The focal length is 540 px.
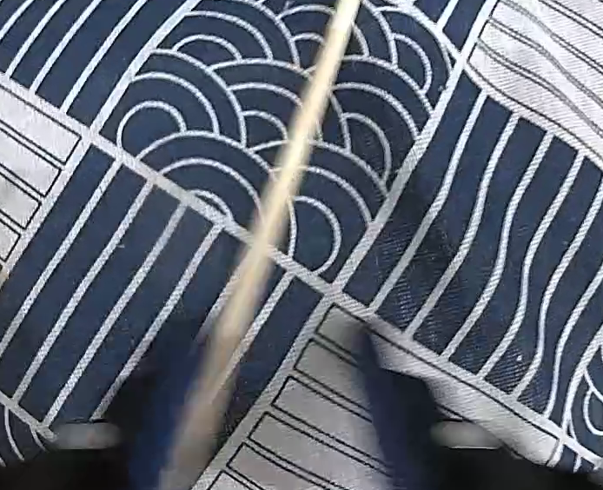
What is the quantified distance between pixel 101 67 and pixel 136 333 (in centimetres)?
6.7

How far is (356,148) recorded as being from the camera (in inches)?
4.91

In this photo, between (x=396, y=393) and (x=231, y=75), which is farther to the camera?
(x=231, y=75)

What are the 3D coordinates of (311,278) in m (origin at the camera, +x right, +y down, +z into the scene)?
(0.002, 0.008, 0.123)

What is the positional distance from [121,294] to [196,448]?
0.041 meters

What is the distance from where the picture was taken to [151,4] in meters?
0.126

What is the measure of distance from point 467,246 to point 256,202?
0.169 ft

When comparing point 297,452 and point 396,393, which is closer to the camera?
point 396,393

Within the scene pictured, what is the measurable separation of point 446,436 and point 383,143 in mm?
69

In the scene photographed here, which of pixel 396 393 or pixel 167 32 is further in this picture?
pixel 167 32

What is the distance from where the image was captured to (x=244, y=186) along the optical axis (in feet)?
0.406

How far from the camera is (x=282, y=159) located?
0.408 ft

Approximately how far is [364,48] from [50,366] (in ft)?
0.362

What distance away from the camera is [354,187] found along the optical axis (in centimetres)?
12.4

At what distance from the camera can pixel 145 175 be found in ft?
0.403

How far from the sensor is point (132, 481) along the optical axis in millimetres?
76

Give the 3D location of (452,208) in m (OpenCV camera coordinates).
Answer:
(0.036, -0.008, 0.125)

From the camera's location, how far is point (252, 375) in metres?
0.121

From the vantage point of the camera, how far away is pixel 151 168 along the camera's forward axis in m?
0.123

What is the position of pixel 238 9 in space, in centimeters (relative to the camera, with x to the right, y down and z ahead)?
(-1.6, -6.0, 12.7)

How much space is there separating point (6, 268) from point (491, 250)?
0.392ft
